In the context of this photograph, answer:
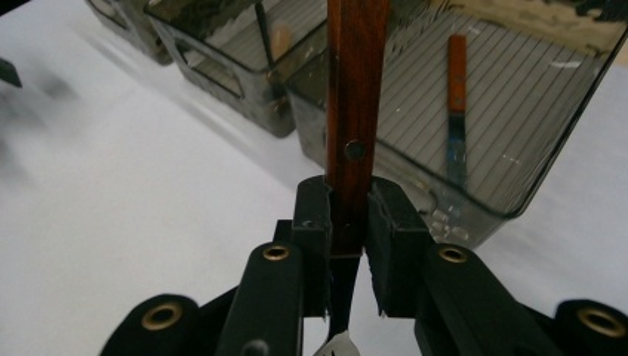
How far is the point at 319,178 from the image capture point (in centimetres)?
9.6

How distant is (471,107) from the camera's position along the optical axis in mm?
277

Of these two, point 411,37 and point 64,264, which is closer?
point 64,264

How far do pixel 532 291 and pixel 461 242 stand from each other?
58 mm

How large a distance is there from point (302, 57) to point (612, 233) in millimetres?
245

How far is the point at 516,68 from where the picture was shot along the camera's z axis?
0.294 m

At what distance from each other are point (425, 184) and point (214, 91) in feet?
0.724

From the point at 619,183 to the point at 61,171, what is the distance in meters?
0.461

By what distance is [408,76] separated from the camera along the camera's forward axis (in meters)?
0.304

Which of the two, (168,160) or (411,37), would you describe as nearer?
(168,160)

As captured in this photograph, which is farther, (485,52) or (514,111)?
(485,52)

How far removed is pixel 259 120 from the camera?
0.922 ft

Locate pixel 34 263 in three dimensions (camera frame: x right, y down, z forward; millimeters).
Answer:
(-221, 68, 253)

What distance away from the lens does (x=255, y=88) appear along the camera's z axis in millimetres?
237

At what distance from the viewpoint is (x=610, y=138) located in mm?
248

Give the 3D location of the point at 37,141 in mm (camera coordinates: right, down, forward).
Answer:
(-280, -37, 324)

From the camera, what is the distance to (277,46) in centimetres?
32.6

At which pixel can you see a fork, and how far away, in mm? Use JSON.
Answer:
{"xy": [356, 111], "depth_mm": 80}
